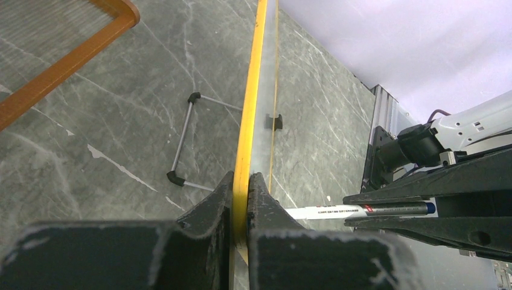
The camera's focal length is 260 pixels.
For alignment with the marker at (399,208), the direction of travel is right.
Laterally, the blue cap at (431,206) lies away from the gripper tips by 133 millimeters to the right.
